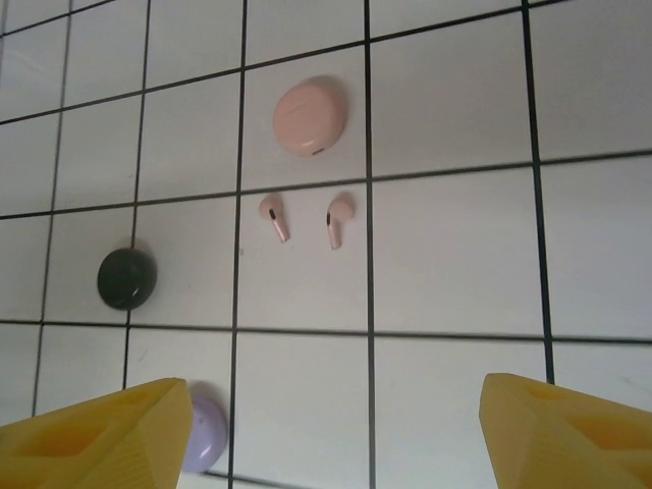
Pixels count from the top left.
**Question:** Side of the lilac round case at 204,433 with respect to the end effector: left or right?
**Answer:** Left

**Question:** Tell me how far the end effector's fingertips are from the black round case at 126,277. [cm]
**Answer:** Around 26.2 cm

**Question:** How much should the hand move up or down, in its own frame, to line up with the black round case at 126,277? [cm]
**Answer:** 8.3 cm down

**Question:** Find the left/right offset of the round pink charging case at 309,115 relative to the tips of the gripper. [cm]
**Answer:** 1.4 cm left

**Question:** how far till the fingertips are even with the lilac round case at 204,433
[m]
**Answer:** Around 0.118 m

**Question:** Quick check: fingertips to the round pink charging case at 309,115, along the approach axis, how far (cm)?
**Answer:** Around 21.2 cm

